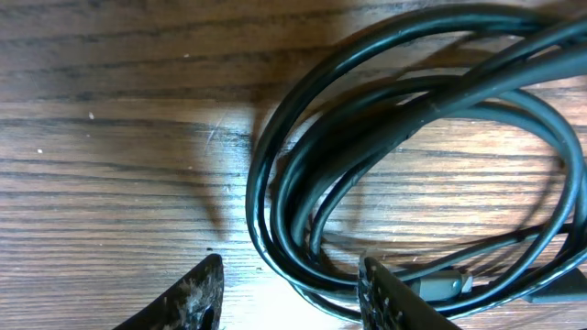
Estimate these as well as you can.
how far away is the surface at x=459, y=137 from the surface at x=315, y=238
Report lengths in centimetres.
5.0 cm
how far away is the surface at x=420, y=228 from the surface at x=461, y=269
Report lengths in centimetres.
3.8 cm
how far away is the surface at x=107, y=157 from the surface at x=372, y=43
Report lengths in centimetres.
7.2 cm
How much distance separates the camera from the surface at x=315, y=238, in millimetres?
I'd estimate 91 mm.
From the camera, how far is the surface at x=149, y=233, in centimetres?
That's 9.9 cm.
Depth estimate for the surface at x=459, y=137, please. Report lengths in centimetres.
Roughly 8.1 cm.
